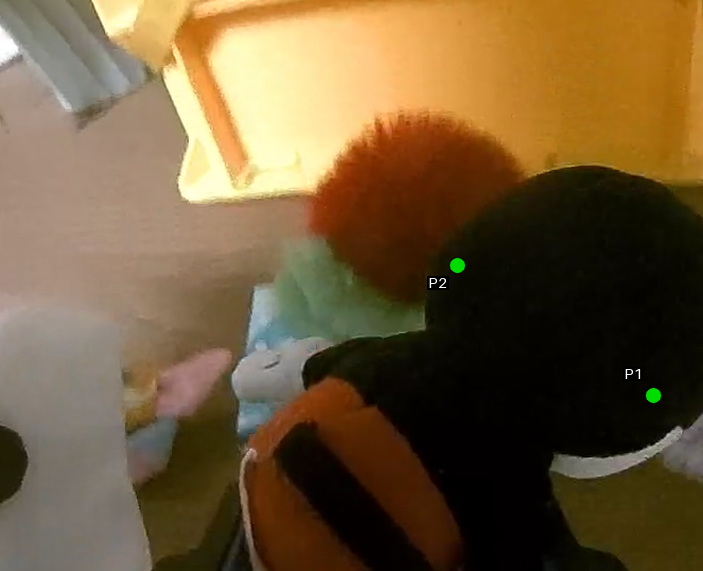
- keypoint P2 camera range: 0.113 m
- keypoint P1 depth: 0.093 m
